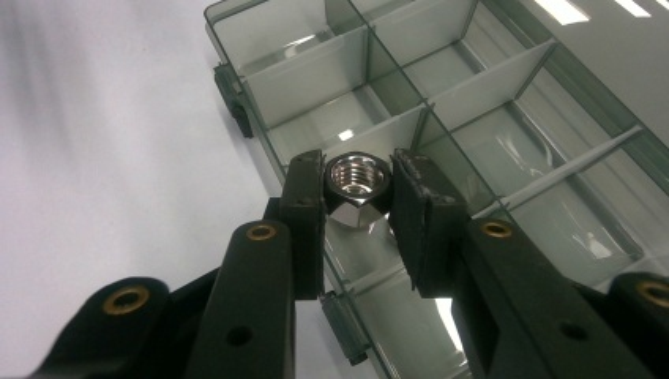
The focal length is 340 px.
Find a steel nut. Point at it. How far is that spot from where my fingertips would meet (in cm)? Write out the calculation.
Where the fingertips would meet: at (360, 215), depth ≈ 11.2 cm
Steel nut: at (358, 183), depth ≈ 9.8 cm
Ahead = object depth − fingertip depth = 9.8 − 11.2 = -1.4 cm
Right of the fingertips ≈ -0.2 cm
Down from the fingertips ≈ -1.0 cm
Distance = √(ahead² + right² + down²) = √((-1.4)² + (-0.2)² + (-1.0)²) = 1.7 cm
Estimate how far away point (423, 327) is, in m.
0.14
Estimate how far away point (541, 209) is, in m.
0.16
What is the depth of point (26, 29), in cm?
22.7
